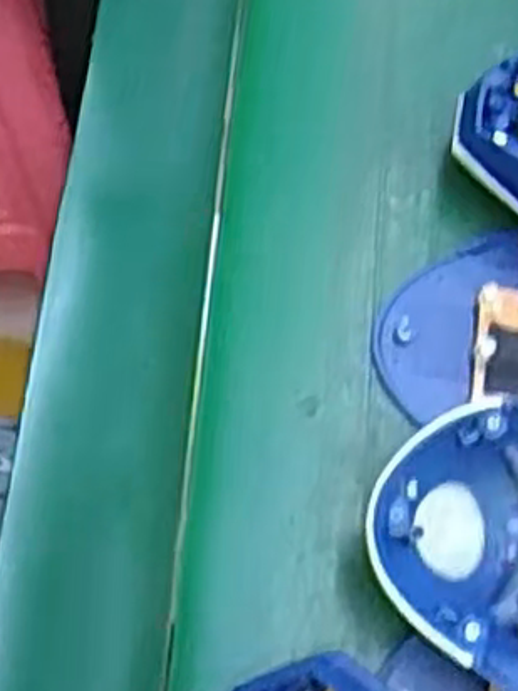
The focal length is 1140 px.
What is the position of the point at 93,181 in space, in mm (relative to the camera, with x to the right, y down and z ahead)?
(-54, -53, 368)

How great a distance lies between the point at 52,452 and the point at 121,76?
13.5 centimetres

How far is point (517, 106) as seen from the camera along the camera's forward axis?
365mm

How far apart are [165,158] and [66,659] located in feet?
0.52

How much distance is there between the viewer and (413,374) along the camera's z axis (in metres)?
0.35

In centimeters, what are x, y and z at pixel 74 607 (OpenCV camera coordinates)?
(-5.1, 7.2, 31.7)

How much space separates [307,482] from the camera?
340 mm

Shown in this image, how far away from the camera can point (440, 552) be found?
319 mm

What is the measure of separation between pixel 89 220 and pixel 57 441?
0.07m

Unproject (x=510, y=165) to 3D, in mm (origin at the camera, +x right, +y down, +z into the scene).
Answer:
(77, -55, 344)

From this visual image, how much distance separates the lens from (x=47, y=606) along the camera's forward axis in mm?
318

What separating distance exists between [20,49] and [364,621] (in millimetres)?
575

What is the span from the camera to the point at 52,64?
79.4cm

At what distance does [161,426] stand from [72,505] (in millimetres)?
34

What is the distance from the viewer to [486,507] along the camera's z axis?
12.62 inches

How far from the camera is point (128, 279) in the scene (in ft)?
1.16

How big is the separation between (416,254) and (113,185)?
100 mm

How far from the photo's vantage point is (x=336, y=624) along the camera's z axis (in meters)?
0.32
